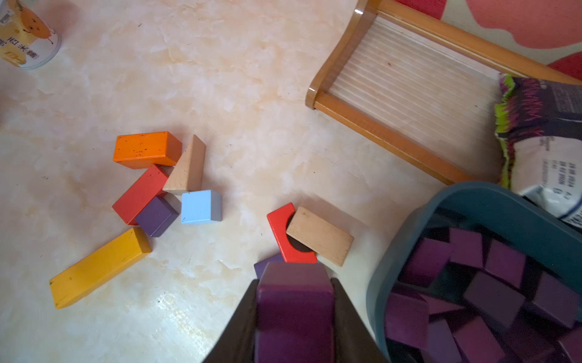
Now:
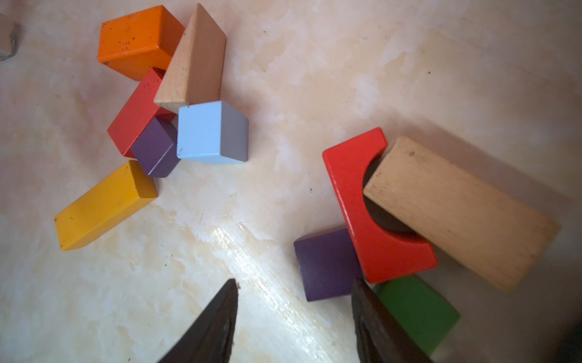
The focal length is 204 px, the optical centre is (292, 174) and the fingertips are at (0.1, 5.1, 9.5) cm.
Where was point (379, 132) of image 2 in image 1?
[291, 205]
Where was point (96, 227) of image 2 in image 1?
[97, 282]
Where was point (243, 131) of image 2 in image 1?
[220, 203]
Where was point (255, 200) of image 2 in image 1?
[227, 245]
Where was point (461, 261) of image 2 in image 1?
[324, 257]
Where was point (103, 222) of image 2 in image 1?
[105, 277]
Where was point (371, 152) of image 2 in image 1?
[288, 214]
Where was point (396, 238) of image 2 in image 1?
[301, 252]
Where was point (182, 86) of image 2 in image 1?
[184, 181]
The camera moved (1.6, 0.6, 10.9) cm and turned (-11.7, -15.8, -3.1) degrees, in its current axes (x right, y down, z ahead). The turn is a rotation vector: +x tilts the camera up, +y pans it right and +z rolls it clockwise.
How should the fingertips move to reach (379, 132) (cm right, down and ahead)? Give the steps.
Match in image 1: (291, 205)
Lens distortion: small, but non-square pixels can throw off triangulation
Estimated depth ≈ 9.0 cm
Right of the camera ≈ 3.8 cm
Down from the camera ≈ -1.7 cm
Offset = (right, down, depth) − fingertips = (3.8, -1.7, 9.0) − (0.1, 5.1, 9.5) = (3.7, -6.8, -0.5) cm
Between the fingers? no
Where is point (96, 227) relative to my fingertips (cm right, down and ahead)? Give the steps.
Match in image 1: (97, 282)
Lens distortion: small
Without the rotation = (97, 282) rotated by (11.7, 15.8, 3.1) degrees = (189, 213)
Disparity in x = 189 − 96 = 93 px
Pixels from centre = 189 − 292 = -103 px
Depth = (focal length × move right − pixels from centre × move ahead) ÷ disparity = (204 × 1.6 − (-103) × 10.9) ÷ 93 = (326.4 − (-1122.7)) ÷ 93 = 1449.1 ÷ 93 = 15.6 cm
Right of the camera ≈ -15.0 cm
Down from the camera ≈ 3.8 cm
Offset = (right, down, depth) − fingertips = (-15.0, 3.8, 15.6) − (0.1, 5.1, 9.5) = (-15.1, -1.3, 6.1) cm
Between the fingers? no
